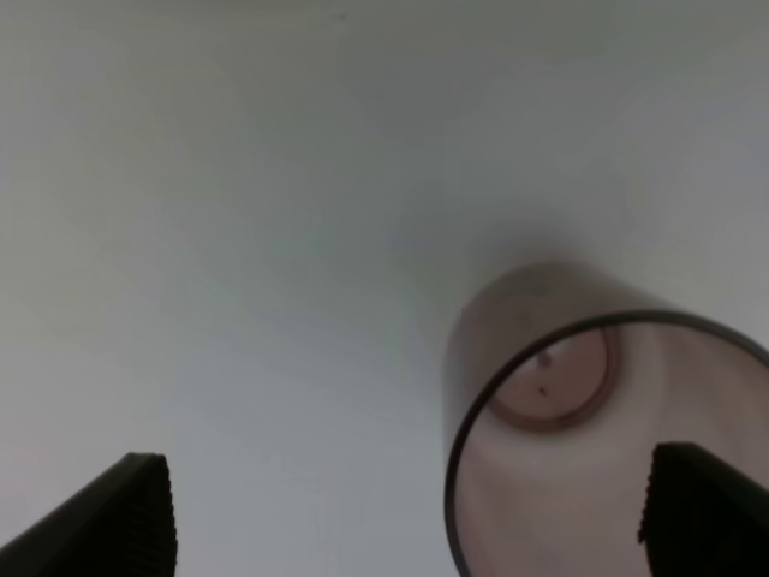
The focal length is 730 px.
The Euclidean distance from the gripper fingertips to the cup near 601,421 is 0.118 m.
